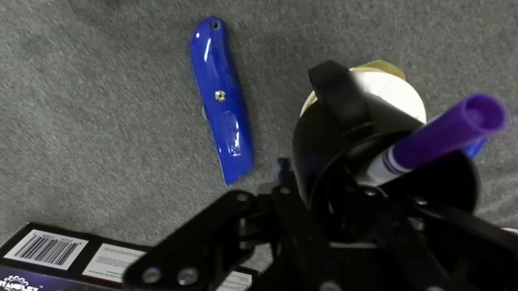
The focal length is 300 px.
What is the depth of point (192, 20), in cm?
23.7
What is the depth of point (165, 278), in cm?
8.0
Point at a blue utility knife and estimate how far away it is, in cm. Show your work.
Location: (222, 105)
Edges: (202, 20), (242, 175)
Size in the image = sqrt((242 - 202)**2 + (175 - 20)**2) = 160 px
True size ~ 13.7 cm
Depth = focal length * true size / size in the image = 300 * 13.7 / 160 = 25.7 cm
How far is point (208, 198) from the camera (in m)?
0.302
